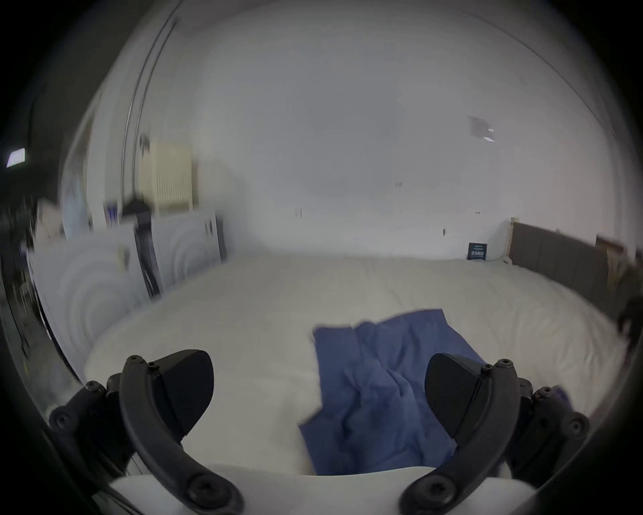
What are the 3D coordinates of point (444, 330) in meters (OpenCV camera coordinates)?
(0.338, 0.197, 0.434)

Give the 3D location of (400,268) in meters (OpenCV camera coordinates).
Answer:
(0.404, 0.051, 0.934)

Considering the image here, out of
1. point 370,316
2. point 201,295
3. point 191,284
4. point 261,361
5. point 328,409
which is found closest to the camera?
point 328,409

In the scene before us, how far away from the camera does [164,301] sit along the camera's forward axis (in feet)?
1.917

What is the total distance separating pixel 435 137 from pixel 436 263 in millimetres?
811

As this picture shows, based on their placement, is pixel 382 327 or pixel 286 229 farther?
pixel 286 229

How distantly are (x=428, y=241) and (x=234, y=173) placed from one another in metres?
1.440

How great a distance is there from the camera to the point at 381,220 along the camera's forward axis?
1.149 m

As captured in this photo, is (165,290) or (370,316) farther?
(165,290)

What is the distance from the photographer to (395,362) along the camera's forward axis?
1.177ft

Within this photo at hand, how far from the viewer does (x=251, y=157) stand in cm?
116.3

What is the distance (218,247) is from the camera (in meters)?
1.244

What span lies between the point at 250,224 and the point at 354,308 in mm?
1037

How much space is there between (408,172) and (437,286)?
2.419 feet

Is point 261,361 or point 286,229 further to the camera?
point 286,229

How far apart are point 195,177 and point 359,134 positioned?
1.321 m

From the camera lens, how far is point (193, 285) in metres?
0.738

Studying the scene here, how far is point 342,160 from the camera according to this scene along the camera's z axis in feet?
3.558

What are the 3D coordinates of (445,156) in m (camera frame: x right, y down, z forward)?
(0.803, -0.664, 0.949)

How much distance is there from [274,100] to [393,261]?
4.419 ft

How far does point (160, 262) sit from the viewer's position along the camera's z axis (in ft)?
2.441

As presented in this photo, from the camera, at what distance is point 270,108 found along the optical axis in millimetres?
1033

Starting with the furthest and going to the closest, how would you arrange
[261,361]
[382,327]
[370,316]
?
[370,316]
[382,327]
[261,361]
